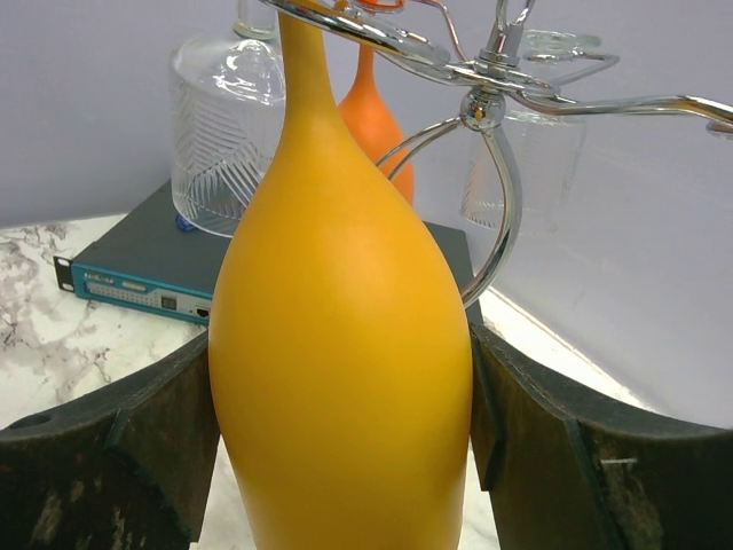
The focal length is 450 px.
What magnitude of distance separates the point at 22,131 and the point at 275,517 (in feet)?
2.05

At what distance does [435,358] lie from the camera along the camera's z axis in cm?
9.8

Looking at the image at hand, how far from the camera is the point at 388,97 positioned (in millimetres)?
767

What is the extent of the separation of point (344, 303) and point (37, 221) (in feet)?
2.20

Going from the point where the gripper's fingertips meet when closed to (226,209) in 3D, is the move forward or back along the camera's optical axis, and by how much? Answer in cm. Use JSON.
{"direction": "forward", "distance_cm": 5.6}

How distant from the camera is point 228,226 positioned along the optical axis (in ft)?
0.69

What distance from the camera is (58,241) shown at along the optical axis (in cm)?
53.6

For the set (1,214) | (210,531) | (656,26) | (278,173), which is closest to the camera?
(278,173)

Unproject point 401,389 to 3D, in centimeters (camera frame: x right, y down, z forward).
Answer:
(0.6, 2.3, 9.3)

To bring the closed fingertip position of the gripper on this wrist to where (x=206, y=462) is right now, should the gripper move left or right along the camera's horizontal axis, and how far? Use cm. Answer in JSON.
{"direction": "left", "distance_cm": 3.9}

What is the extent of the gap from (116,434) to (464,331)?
0.08 metres

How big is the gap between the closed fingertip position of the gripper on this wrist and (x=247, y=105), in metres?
0.10

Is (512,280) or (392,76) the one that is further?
(392,76)

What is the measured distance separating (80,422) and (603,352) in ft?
2.04

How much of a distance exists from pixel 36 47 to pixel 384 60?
49.1 centimetres

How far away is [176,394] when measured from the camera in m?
0.10

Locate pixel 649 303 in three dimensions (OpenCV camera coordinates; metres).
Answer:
(0.334, 0.029, 0.530)

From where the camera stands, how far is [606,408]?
0.08 m

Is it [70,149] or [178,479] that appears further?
[70,149]

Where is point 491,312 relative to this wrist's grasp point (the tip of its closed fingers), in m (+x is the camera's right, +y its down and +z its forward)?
(0.175, 0.028, 0.476)

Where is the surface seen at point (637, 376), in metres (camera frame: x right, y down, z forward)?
(0.335, 0.123, 0.557)

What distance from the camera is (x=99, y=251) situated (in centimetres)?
46.7

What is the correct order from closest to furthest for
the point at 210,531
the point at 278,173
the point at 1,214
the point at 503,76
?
the point at 278,173 < the point at 503,76 < the point at 210,531 < the point at 1,214

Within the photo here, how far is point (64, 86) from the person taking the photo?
21.04 inches

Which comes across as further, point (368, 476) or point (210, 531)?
point (210, 531)

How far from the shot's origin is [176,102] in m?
0.18

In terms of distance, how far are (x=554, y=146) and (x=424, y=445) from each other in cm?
22.3
